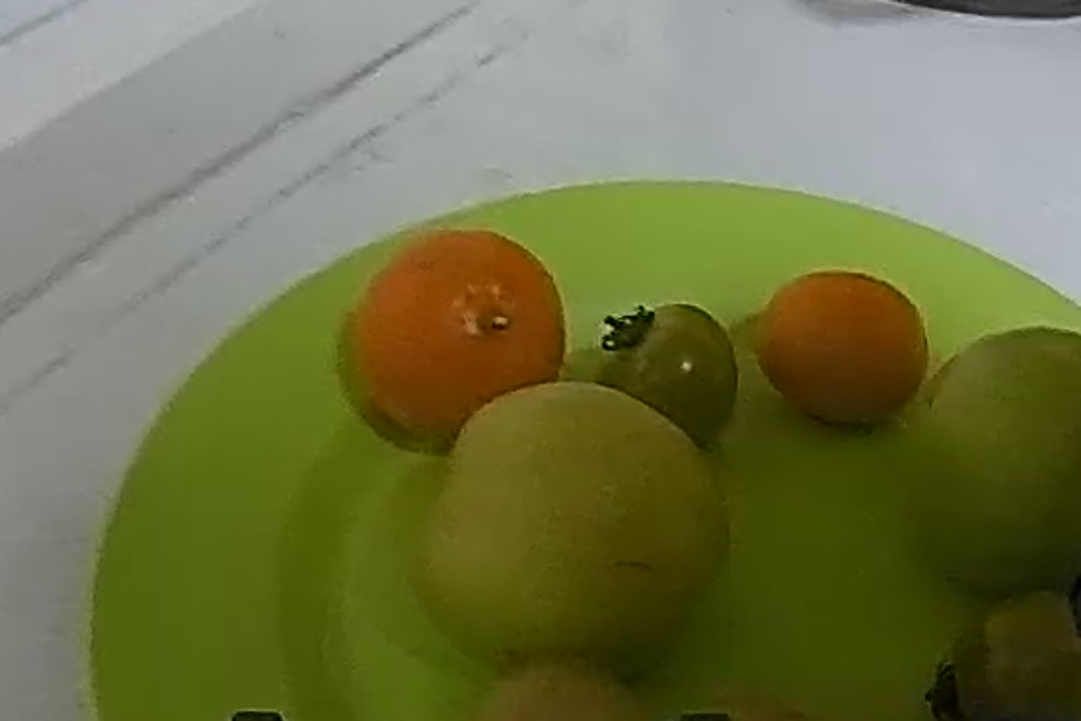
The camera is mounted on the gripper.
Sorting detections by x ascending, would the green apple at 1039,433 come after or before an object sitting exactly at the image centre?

after

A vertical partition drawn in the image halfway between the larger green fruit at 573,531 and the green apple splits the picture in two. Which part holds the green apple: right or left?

right

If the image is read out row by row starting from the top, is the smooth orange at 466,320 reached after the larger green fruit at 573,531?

no

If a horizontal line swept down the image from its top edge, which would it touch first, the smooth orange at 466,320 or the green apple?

the smooth orange

